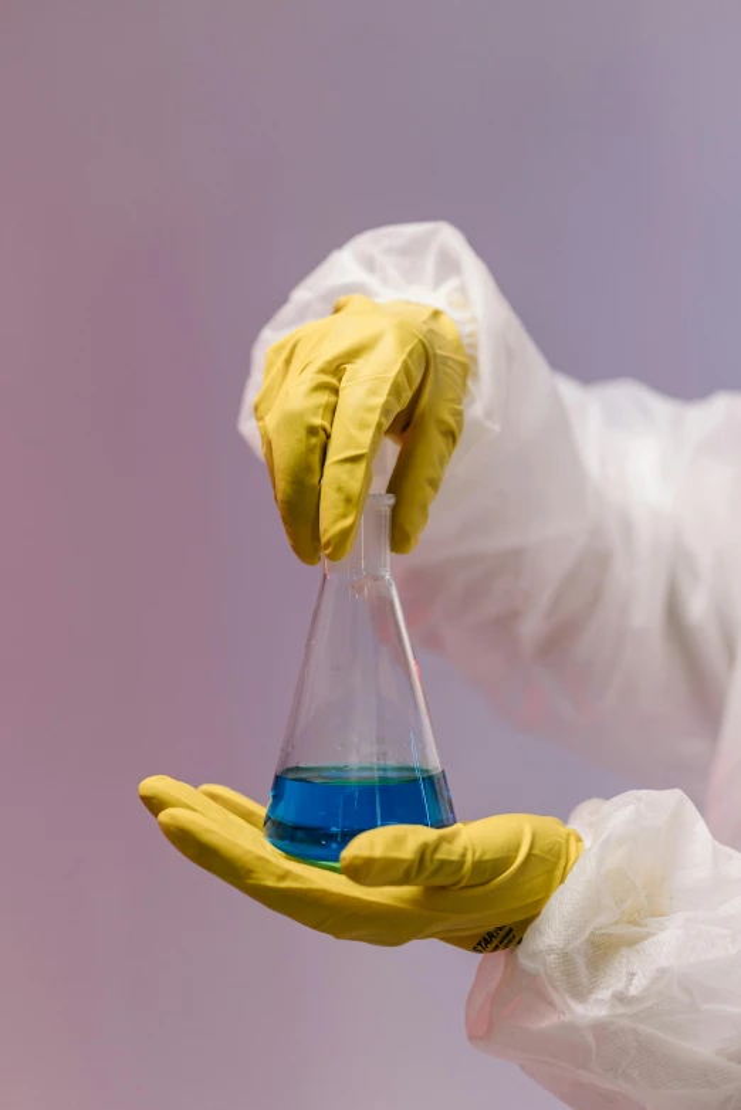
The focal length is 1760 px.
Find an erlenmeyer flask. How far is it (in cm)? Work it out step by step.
Location: (357, 713)
Edge pixels: (337, 863), (376, 494)
Span in pixels = √((376 − 337)² + (863 − 494)²) = 371 px
Real span ≈ 15.5 cm
Distance from the camera = focal length × real span / span in pixels = 1760 × 15.5 / 371 = 73.5 cm
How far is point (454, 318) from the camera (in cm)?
104.3
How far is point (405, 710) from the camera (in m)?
0.739
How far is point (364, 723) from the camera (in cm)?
72.8
